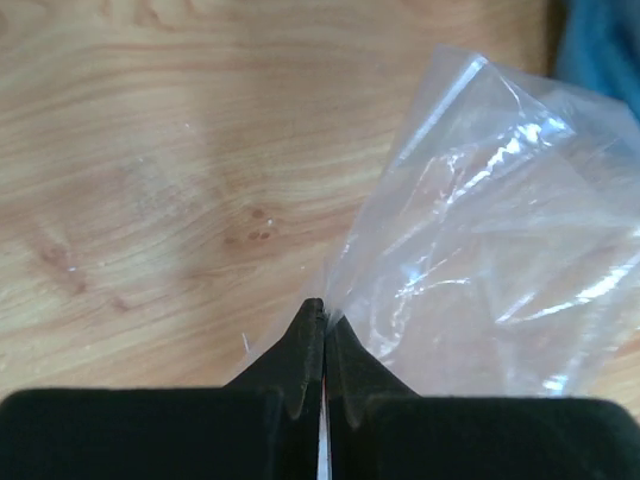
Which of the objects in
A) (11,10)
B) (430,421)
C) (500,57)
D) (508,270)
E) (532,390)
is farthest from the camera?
(532,390)

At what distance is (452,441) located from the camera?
32mm

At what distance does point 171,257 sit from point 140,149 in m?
0.051

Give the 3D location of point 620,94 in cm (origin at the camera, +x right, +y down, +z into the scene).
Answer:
(13.2, -6.4, 20.3)

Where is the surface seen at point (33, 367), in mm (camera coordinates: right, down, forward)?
(-137, 61, 220)

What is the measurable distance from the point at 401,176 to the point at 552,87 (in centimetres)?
8.3

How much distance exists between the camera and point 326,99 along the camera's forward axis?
213mm

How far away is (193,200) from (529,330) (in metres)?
0.198

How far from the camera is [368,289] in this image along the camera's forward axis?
0.783 feet

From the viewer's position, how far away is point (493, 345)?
26.0cm

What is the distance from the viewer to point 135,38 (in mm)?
192

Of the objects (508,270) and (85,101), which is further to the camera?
(508,270)

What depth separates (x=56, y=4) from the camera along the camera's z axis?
0.184 metres

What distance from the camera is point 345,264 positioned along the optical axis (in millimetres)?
235

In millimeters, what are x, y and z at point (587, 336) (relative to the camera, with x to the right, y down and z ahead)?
(161, 58, 274)

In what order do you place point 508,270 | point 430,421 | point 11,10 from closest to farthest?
point 430,421 < point 11,10 < point 508,270

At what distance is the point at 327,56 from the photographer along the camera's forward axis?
208mm

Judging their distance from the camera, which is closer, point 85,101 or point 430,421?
point 430,421

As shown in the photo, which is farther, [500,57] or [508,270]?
[508,270]

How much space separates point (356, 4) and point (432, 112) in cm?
5.9

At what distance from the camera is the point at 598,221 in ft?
0.817

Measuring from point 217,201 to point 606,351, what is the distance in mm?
251

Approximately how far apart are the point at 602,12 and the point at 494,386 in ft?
0.646
